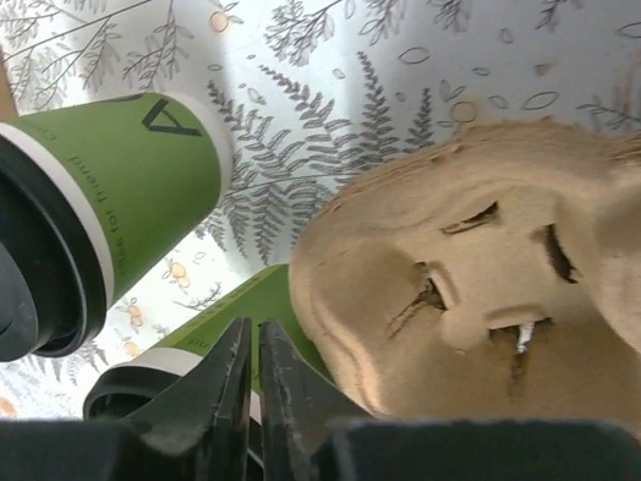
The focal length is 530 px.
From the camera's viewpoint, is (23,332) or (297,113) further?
(297,113)

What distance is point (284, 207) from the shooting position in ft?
0.817

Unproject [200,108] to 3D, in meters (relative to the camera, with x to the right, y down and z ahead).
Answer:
(-0.055, -0.060, 0.237)

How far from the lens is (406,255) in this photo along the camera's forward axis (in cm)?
20.4

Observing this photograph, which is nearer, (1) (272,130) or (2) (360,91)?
(2) (360,91)

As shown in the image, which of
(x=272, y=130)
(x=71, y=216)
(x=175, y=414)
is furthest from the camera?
(x=272, y=130)

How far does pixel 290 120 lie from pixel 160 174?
0.206 ft

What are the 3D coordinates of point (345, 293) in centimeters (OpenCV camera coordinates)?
(0.8, 1.8, 18.5)

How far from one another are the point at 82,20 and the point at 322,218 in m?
0.177

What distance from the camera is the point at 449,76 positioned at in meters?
0.195

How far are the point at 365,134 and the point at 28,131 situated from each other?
12.4cm

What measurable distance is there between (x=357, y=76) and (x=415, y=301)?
8.8 cm

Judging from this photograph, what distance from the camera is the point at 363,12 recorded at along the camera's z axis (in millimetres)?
197

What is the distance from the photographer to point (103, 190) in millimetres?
167

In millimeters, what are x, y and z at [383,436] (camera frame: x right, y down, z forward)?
(4, 12, 33)

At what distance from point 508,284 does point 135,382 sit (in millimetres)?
132

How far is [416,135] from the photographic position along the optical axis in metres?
0.209

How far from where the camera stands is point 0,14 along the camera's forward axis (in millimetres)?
269

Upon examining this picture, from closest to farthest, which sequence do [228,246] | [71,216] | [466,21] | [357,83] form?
[71,216] < [466,21] < [357,83] < [228,246]

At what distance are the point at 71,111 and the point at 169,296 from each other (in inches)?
5.92

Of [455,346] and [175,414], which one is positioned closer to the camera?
[175,414]

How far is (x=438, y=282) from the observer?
0.200 m

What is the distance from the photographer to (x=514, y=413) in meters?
0.175
